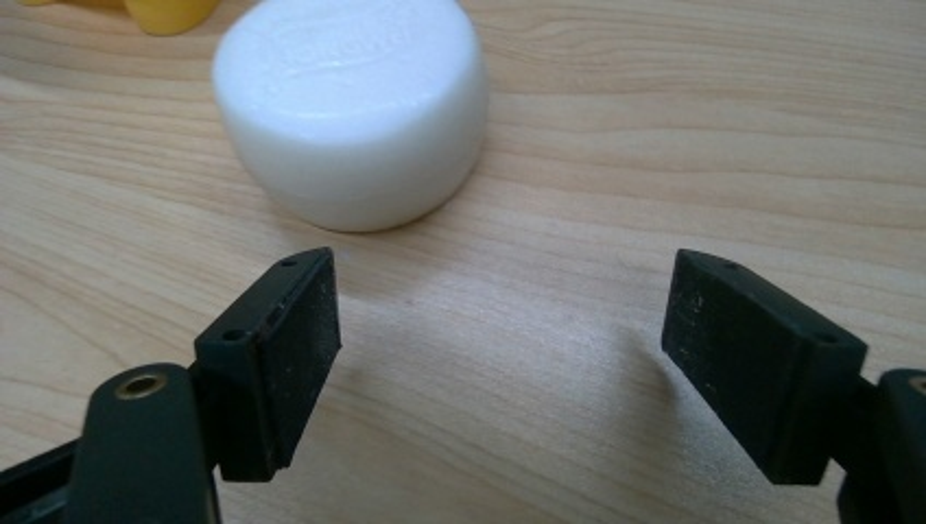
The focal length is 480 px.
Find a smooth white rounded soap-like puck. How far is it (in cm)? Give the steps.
Pixel: (352, 90)
Edge pixels: (223, 115), (485, 115)
Apparent size = 485 - 223 = 262 px
True size: about 6.0 cm
Depth = focal length * true size / apparent size = 480 * 6.0 / 262 = 11.0 cm
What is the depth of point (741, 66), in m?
0.156
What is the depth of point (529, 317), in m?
0.114
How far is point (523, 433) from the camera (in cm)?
10.2
